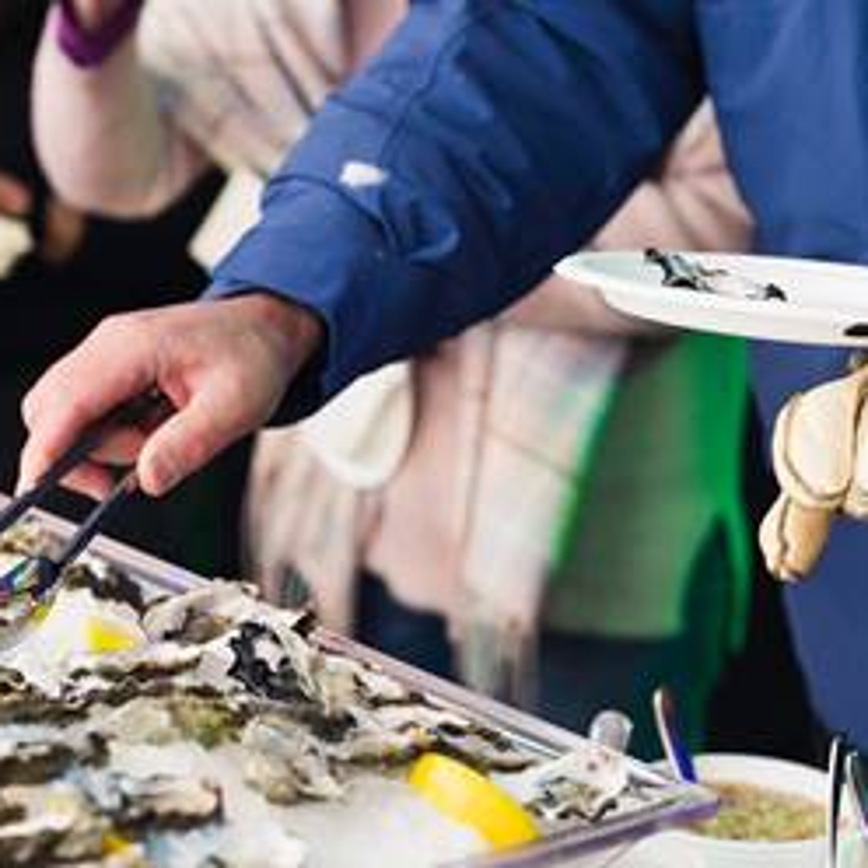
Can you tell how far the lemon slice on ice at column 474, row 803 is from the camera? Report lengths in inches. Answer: Looks like 60.5 in.
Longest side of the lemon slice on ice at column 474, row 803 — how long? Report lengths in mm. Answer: Best guess, 63 mm.
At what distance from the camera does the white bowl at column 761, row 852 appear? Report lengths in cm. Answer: The camera is 178.1 cm from the white bowl at column 761, row 852.
